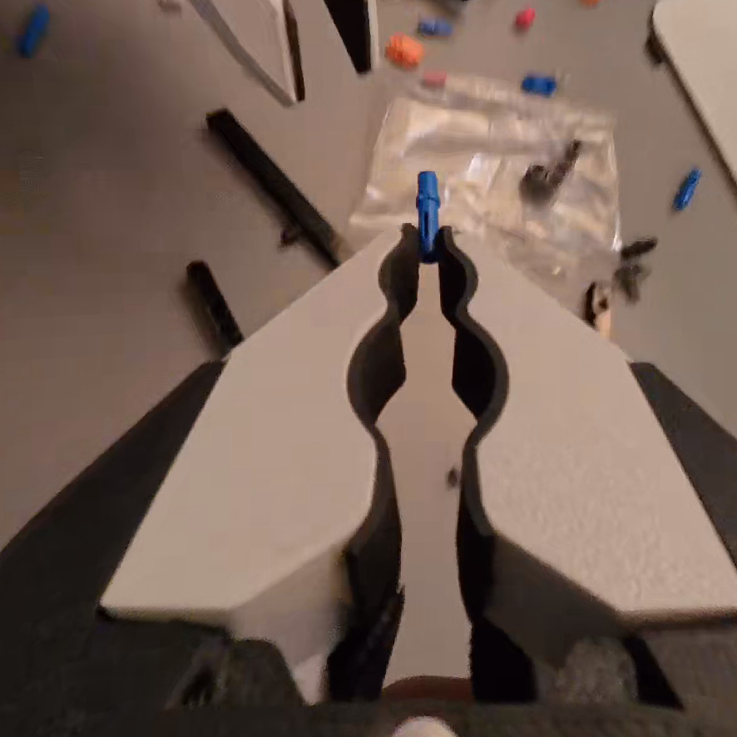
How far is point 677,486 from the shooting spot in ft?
0.246

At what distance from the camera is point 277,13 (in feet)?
0.539

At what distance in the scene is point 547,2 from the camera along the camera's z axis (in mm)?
314

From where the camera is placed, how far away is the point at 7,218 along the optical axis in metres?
0.234

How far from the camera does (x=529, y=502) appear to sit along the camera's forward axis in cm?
7.5

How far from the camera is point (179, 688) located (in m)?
0.063

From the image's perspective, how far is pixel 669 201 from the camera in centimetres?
28.0

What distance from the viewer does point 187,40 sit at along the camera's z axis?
0.894ft
